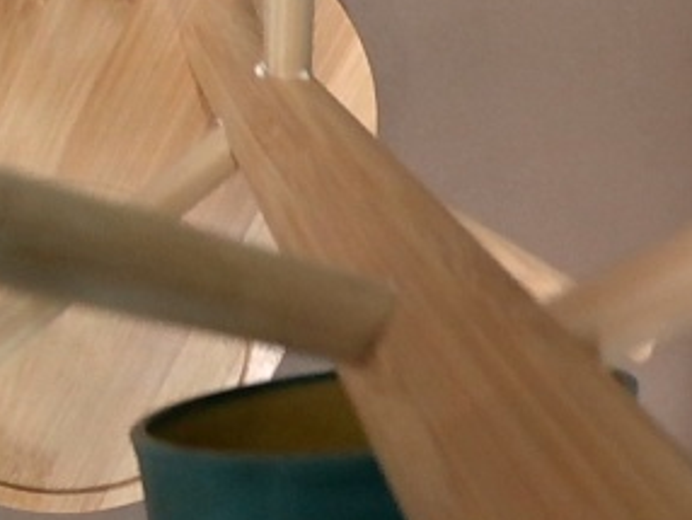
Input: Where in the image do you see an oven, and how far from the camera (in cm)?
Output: I can't spot any oven.
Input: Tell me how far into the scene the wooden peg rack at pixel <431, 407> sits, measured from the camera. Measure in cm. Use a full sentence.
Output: The wooden peg rack at pixel <431, 407> has a depth from the camera of 8.7 centimeters.
